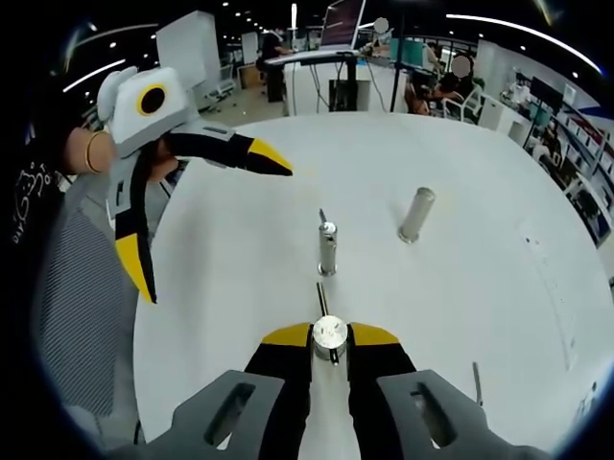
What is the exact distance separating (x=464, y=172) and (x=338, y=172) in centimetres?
25.8

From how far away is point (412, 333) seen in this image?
0.154 metres

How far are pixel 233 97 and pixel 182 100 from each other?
199.25 inches

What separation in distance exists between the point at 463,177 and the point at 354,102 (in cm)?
62.4

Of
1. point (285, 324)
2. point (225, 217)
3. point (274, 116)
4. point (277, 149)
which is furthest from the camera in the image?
point (274, 116)

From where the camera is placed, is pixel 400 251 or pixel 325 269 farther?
pixel 400 251

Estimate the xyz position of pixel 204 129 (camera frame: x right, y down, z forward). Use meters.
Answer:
(-0.110, -0.099, 0.153)

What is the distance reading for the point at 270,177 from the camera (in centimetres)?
29.4

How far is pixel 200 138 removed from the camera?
0.149 m

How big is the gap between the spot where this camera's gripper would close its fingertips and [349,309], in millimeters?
53

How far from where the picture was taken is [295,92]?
62.66 inches

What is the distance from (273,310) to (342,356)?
0.244 feet

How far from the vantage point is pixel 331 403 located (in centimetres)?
12.1

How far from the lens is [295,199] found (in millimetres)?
262

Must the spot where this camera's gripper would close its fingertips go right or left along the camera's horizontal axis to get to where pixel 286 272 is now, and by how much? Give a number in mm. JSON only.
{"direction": "left", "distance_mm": 38}

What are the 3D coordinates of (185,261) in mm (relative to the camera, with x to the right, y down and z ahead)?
(-163, 33, 206)

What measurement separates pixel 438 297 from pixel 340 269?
0.107m

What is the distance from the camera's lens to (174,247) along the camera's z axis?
0.218 metres

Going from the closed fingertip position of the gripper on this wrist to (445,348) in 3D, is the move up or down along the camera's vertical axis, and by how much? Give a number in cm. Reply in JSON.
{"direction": "down", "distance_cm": 4.5}

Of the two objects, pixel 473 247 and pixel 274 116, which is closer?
pixel 473 247

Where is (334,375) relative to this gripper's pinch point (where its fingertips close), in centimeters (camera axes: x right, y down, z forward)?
(0.8, 5.4, 1.2)

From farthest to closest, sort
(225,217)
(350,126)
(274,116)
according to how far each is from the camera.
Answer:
1. (274,116)
2. (350,126)
3. (225,217)

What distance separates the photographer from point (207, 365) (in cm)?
13.6

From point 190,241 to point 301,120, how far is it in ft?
1.253

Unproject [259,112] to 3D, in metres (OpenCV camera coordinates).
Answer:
(-0.932, -1.863, 2.628)

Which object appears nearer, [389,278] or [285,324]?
[285,324]

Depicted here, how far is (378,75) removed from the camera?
1.443 metres
